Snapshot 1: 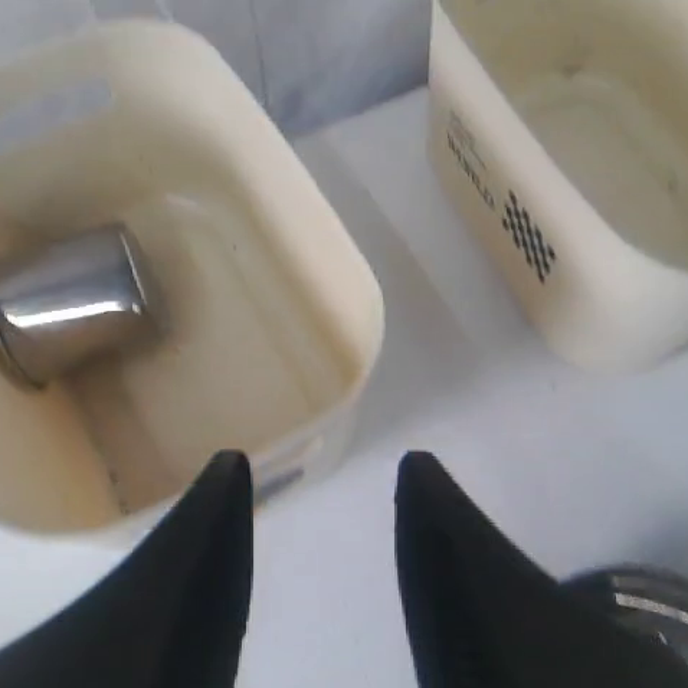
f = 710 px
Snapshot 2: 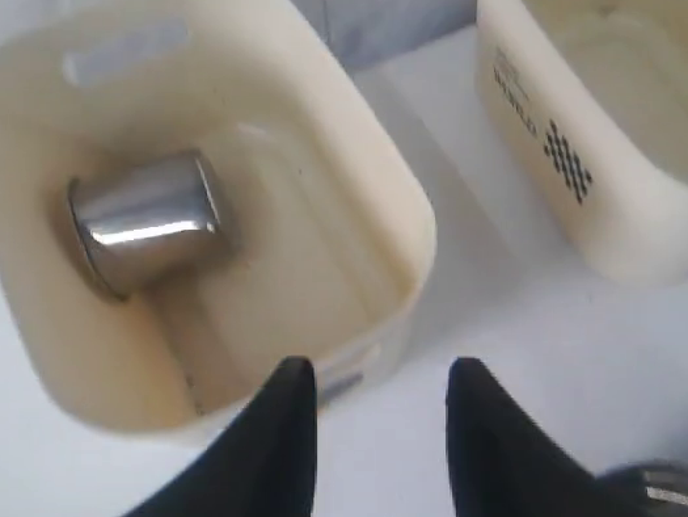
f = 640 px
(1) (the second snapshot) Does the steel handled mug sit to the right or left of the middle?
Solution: left
